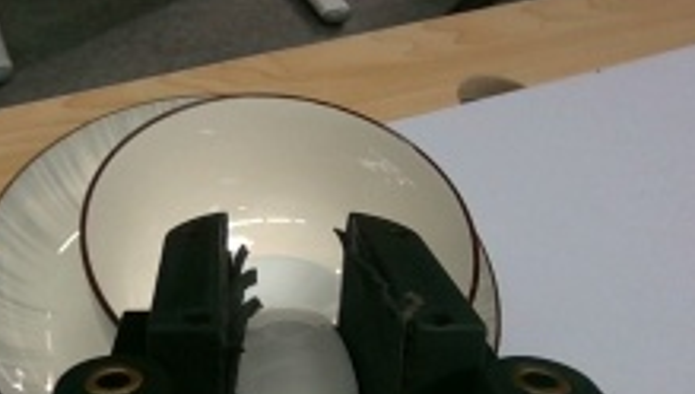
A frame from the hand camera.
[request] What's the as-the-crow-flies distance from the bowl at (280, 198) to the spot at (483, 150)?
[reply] Just about 5.5 inches.
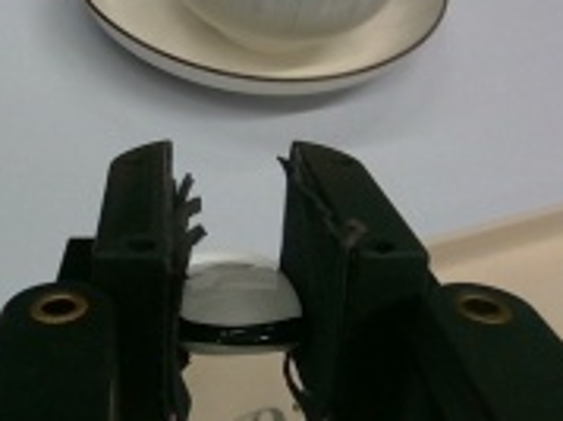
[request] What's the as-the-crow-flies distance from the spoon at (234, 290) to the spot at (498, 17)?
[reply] Just about 13.0 inches.
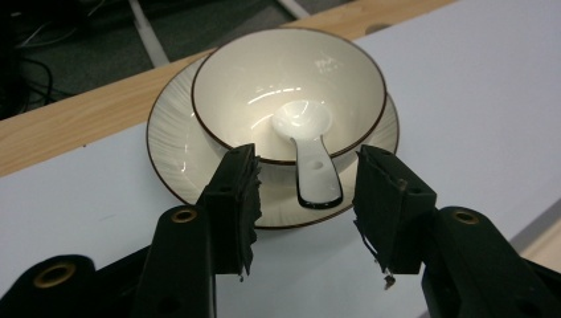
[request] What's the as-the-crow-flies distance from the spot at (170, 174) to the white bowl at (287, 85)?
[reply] Just about 4.1 inches.
